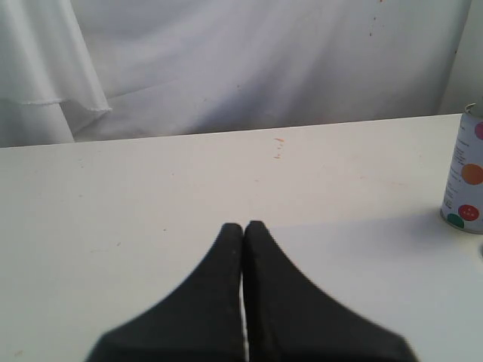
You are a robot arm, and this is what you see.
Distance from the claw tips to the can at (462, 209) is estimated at 38.2 centimeters.
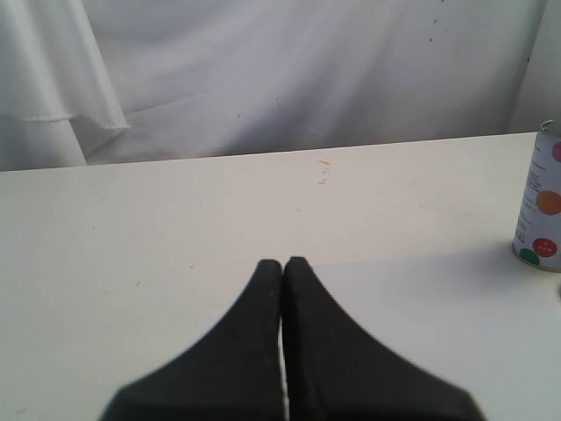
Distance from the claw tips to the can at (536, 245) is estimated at 38.3 centimeters.
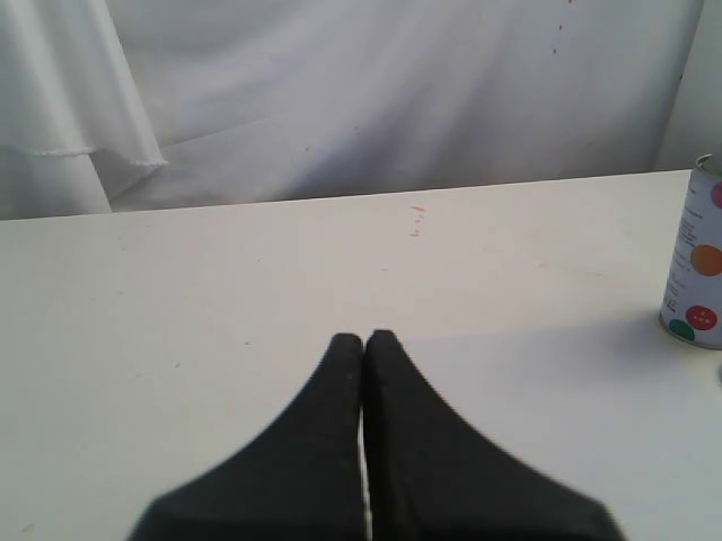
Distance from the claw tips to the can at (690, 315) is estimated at 38.2 centimeters.
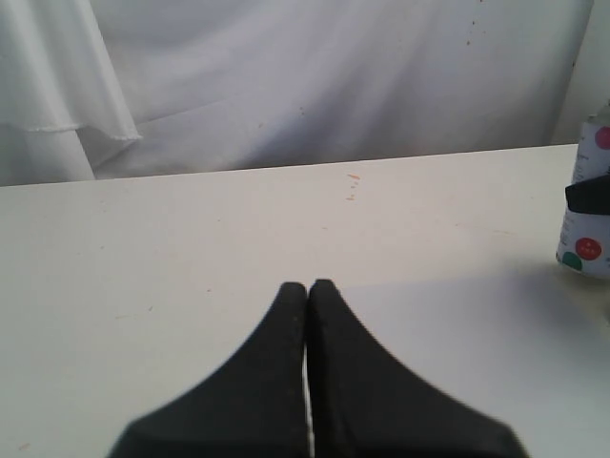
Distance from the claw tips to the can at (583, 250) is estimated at 34.1 centimeters.
